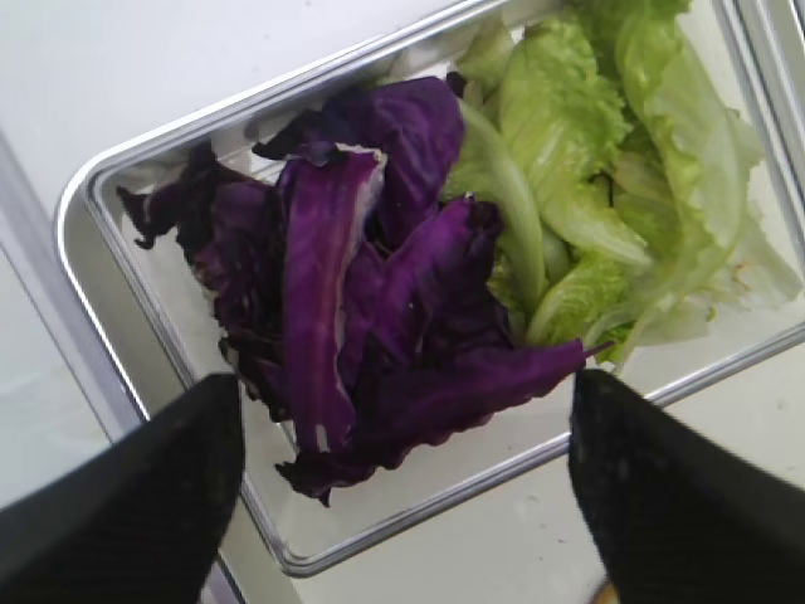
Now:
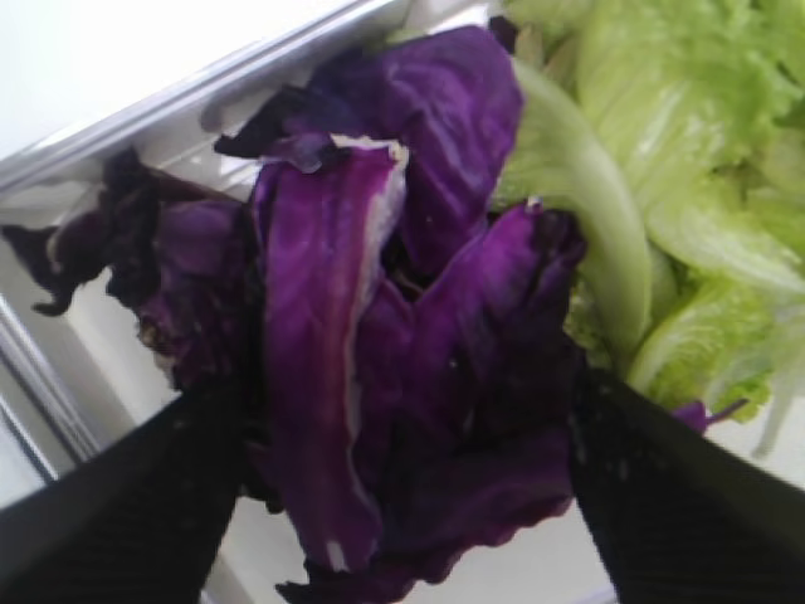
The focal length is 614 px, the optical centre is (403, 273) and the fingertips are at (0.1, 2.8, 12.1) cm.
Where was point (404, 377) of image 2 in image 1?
[376, 311]
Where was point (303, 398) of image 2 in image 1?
[307, 316]
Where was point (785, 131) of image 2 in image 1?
[626, 153]
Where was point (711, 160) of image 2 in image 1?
[581, 170]
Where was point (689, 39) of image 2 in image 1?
[564, 92]
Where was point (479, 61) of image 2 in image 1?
[436, 99]
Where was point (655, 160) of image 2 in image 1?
[548, 170]
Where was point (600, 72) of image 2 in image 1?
[511, 111]
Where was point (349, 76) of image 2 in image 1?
[349, 105]
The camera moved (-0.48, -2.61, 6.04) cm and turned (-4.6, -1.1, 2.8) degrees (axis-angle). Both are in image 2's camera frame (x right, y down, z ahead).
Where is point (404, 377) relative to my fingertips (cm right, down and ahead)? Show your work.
Same point in image 1: (376, 311)
Lens distortion: small
Without the rotation = (376, 311) rotated by (4.6, 1.1, -2.8) degrees = (389, 263)
Parallax in y = 263 - 377 = -114 px
Pixels from centre = 263 - 273 = -10 px
Depth = (focal length × move down - pixels from centre × move ahead) / parallax = (614 × (-2.61) - (-10) × 6.04) / (-114) = (-1602.54 - (-60.4)) / (-114) = -1542.14 / (-114) = 13.5 cm
Right of the camera = (x - centre x) × depth / focal length = (404 - 403) × 13.5 / 614 = 0.0 cm
Down from the camera = (y - centre y) × depth / focal length = (377 - 273) × 13.5 / 614 = 2.3 cm
From the fingertips = (right, down, depth) - fingertips = (0.0, 2.3, 13.5) - (0.1, 2.8, 12.1) = (-0.1, -0.5, 1.4) cm
Between the fingers? maybe
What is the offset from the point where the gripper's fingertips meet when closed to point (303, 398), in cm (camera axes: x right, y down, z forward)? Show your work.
Same point in image 1: (307, 316)
Lens distortion: small
Without the rotation = (307, 316) rotated by (4.6, 1.1, -2.8) degrees = (320, 271)
Parallax in y = 271 - 398 = -127 px
Pixels from centre = 271 - 273 = -2 px
Depth = (focal length × move down - pixels from centre × move ahead) / parallax = (614 × (-2.61) - (-2) × 6.04) / (-127) = (-1602.54 - (-12.08)) / (-127) = -1590.46 / (-127) = 12.5 cm
Right of the camera = (x - centre x) × depth / focal length = (303 - 403) × 12.5 / 614 = -2.0 cm
Down from the camera = (y - centre y) × depth / focal length = (398 - 273) × 12.5 / 614 = 2.5 cm
From the fingertips = (right, down, depth) - fingertips = (-2.0, 2.5, 12.5) - (0.1, 2.8, 12.1) = (-2.1, -0.3, 0.4) cm
Between the fingers? maybe
